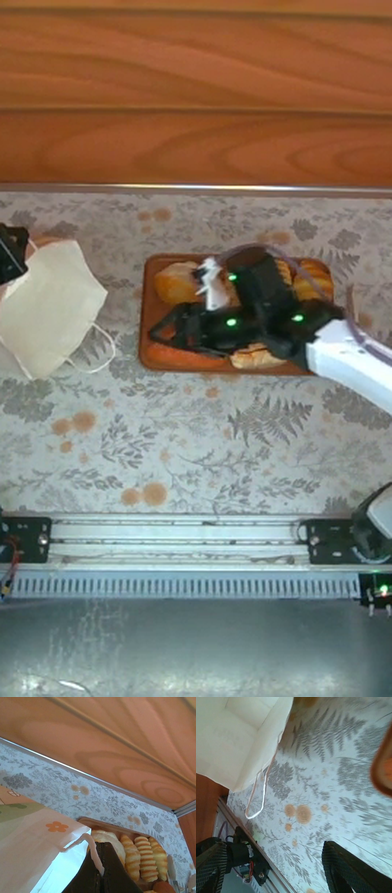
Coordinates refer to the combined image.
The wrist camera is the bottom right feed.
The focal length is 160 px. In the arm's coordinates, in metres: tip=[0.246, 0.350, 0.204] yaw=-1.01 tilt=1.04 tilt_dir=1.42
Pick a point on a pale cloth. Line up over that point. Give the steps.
Pale cloth: at (332, 787)
Going straight down, the gripper lands at: (387, 830)
Offset right in the image: about -0.076 m
Offset up in the image: about 0.069 m
Image right, in the arm's axes = (cos(yaw), sin(yaw)) = (cos(-1.01), sin(-1.01)) = (0.532, -0.847)
Image up, in the arm's axes = (-sin(yaw), cos(yaw)) = (0.847, 0.532)
Move = offset right * image right + offset up * image up = -0.076 * (0.532, -0.847) + 0.069 * (0.847, 0.532) = (0.018, 0.101) m
Goal = tip + move = (0.246, 0.350) + (0.018, 0.101) = (0.264, 0.451) m
Length of the move = sqrt(0.018^2 + 0.101^2) = 0.103 m
Lined up already (within 0.02 m)? 0.103 >= 0.02, so no
